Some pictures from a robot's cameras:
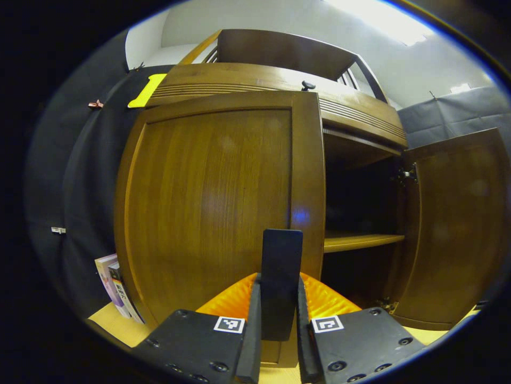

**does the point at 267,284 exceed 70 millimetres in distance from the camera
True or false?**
true

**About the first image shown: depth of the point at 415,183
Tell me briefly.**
About 244 millimetres.

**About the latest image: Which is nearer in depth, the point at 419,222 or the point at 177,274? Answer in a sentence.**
It's the point at 177,274.

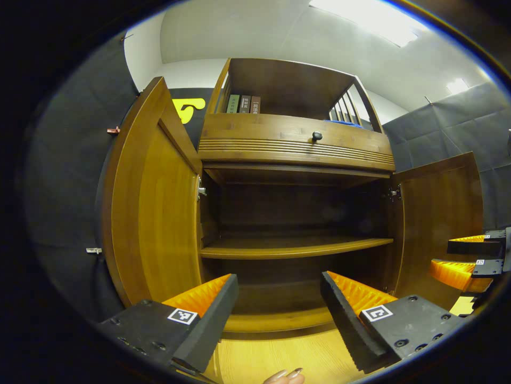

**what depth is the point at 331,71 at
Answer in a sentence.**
I'd estimate 534 millimetres.

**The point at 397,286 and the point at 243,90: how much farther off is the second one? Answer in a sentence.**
The point at 243,90 is 426 millimetres farther back.

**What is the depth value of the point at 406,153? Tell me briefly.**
Close to 888 millimetres.

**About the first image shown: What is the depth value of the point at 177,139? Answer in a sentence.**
I'd estimate 187 millimetres.

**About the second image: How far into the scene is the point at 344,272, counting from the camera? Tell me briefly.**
616 millimetres.

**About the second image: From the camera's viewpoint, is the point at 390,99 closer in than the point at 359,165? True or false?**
false

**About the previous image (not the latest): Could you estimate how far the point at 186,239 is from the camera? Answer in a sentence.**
That's 173 millimetres.

